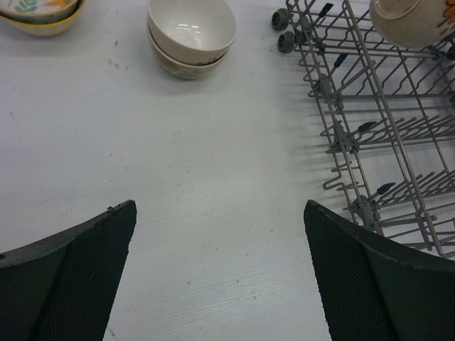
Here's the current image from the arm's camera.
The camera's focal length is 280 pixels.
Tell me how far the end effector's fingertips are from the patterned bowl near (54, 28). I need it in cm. The patterned bowl near (54, 28) lies roughly 34.6 cm from the fingertips.
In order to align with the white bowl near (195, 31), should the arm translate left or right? With respect to the fingers, the white bowl near (195, 31) is located on the left.
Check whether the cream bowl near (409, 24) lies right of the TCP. Yes.
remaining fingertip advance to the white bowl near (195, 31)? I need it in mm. Counting only the direction the gripper points, the white bowl near (195, 31) is ahead of the jaw tips by 334 mm.
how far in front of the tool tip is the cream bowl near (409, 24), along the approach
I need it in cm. The remaining forward travel before the fingers are even with the cream bowl near (409, 24) is 25.6 cm.
